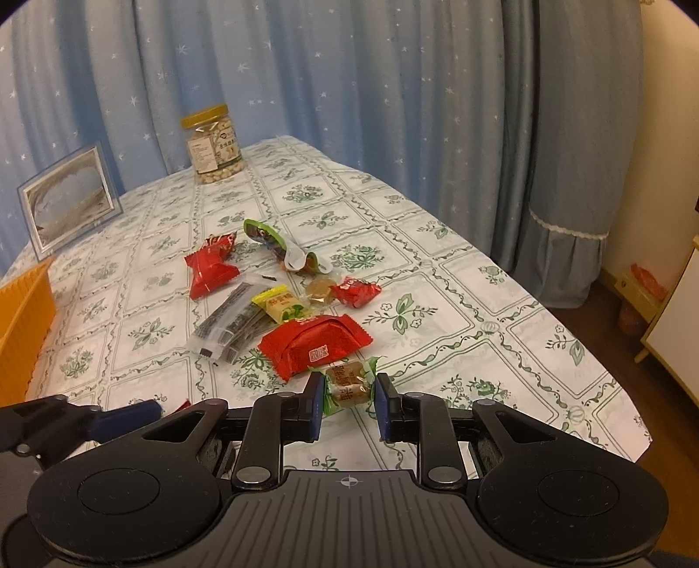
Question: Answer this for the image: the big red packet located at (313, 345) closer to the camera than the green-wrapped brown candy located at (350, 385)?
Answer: no

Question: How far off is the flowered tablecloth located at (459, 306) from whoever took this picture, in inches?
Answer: 9.4 in

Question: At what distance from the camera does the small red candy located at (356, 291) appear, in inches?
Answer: 9.4 in

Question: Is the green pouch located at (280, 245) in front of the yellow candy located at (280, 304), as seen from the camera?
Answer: no

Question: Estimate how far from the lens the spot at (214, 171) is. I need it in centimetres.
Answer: 53.5 cm

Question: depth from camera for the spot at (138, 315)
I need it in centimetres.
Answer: 28.1 cm

